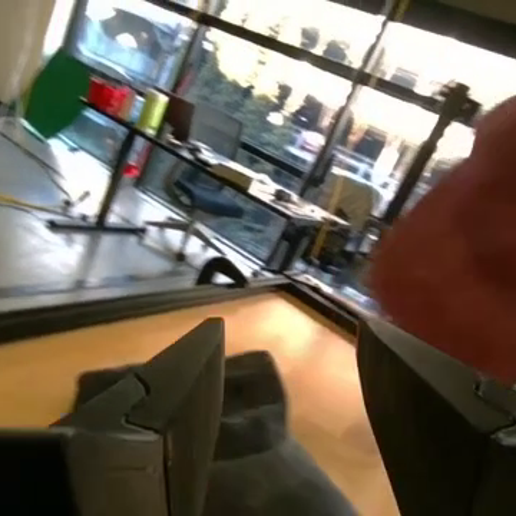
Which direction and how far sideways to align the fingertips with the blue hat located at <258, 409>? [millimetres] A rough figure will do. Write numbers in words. Left three millimetres
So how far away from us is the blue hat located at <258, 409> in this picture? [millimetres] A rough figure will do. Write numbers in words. Three hundred fifty-one millimetres
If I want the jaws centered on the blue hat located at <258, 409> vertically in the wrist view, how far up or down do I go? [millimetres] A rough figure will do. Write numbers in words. Down one hundred sixty-nine millimetres
